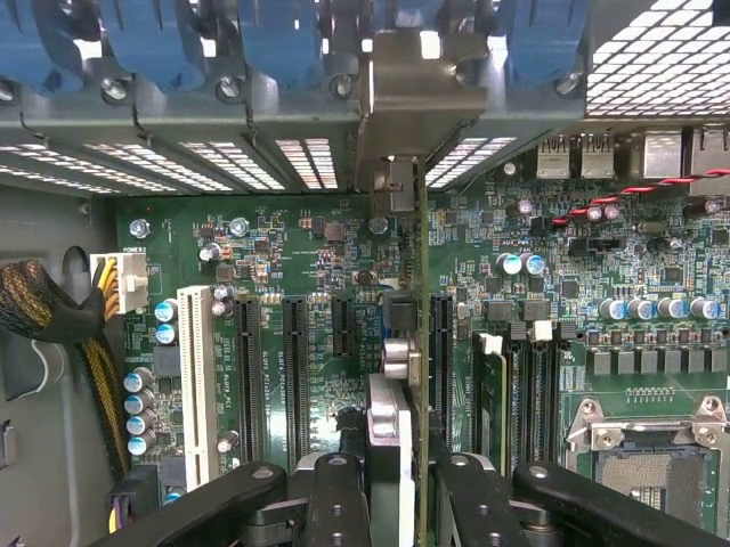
How far into the scene is the spot at pixel (486, 82), counting from the camera? Use a full sentence. -> The estimated depth of the spot at pixel (486, 82) from the camera is 3.2 in.
How far does the camera sit from the spot at pixel (45, 114)? Use a full sentence. -> In camera coordinates, the spot at pixel (45, 114) has a depth of 3.1 in.
In this photo, does the spot at pixel (501, 221) lie less than 3.4 in from the point the shot was taken from? -> No
